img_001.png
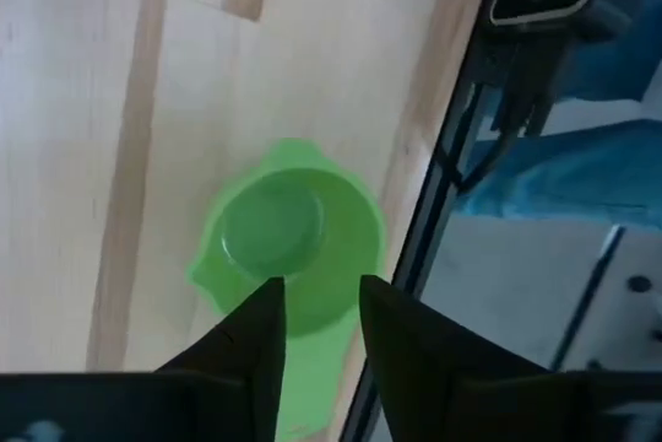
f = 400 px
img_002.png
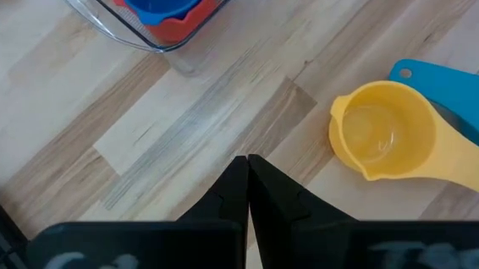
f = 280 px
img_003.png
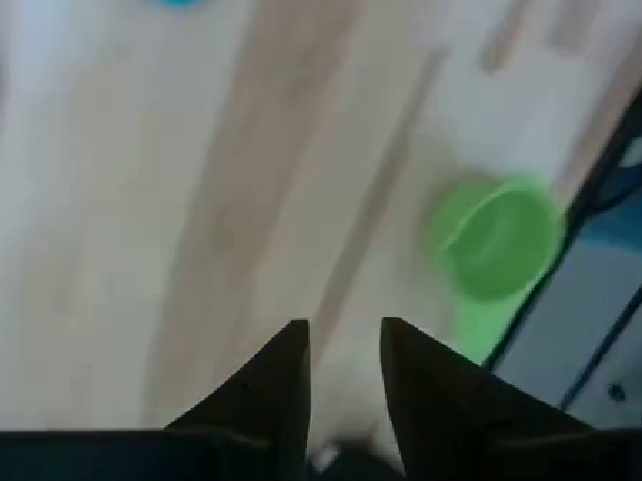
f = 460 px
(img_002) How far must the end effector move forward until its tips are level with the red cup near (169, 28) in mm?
Around 141 mm forward.
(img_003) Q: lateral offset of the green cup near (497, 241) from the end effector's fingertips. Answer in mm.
111 mm right.
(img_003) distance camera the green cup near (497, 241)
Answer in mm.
About 288 mm.
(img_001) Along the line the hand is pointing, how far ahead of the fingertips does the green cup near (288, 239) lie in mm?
Estimated 76 mm.
